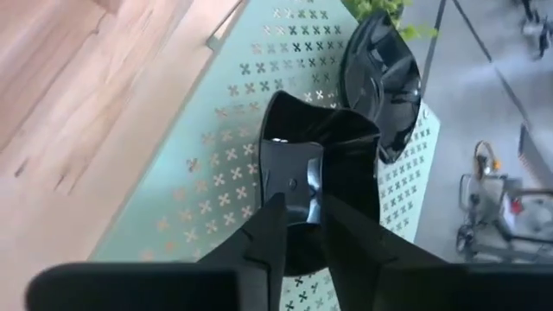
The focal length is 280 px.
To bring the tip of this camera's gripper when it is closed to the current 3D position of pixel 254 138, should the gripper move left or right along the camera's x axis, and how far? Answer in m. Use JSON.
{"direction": "left", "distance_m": 0.024}

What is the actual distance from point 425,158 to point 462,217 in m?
2.644

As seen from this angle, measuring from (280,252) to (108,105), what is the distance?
0.247 m

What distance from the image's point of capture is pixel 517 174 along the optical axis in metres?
3.225

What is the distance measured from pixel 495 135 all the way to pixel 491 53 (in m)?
0.872

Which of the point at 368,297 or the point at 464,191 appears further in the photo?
the point at 464,191

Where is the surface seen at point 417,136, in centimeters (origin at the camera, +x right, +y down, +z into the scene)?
(13.7, -2.3, 27.2)

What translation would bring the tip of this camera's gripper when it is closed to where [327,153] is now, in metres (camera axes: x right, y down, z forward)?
(0.015, -0.022, 0.035)

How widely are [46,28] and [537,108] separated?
5.030 m

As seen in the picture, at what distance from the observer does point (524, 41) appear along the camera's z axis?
11.611 ft

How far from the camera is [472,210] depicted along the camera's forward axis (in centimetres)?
254.0

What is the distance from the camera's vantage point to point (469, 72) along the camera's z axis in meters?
2.669

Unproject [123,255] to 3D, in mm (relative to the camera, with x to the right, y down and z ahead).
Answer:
(-67, 42, 122)

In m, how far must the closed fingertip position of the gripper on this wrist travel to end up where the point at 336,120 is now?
0.055

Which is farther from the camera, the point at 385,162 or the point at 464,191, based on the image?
the point at 464,191

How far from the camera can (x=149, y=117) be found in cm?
27.4

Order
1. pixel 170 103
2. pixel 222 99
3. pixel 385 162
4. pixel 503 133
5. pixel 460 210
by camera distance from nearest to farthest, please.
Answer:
pixel 222 99, pixel 385 162, pixel 170 103, pixel 460 210, pixel 503 133

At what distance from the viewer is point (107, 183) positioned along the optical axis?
250 millimetres

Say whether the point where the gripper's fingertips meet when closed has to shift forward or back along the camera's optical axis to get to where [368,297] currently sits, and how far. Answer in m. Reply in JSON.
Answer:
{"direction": "back", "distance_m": 0.045}

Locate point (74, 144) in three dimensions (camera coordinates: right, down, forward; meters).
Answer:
(-0.173, -0.013, 0.238)

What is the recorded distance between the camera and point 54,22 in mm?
236

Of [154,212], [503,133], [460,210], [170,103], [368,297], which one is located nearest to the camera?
[368,297]

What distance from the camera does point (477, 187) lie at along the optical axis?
262.5cm

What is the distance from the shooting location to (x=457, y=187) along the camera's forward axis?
2.395 m

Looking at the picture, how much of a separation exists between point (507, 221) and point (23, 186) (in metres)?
3.895

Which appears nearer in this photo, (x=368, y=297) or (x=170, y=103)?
(x=368, y=297)

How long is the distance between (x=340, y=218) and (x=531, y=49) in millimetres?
5022
